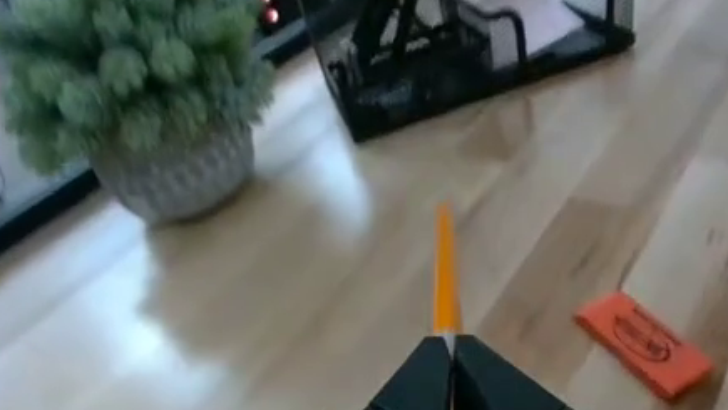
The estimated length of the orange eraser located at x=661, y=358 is 0.045 m.
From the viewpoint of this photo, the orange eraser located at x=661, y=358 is 0.187 m away.
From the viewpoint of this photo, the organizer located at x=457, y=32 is 0.366 m away.
